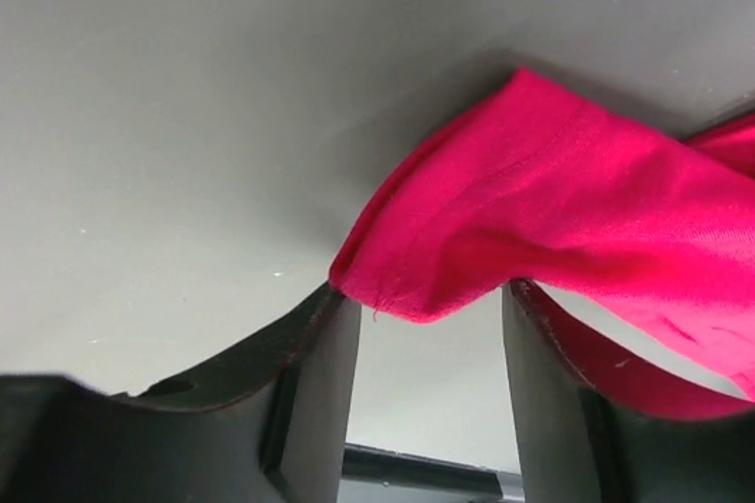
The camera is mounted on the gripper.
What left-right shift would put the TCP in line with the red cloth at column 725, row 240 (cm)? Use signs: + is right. 7.8
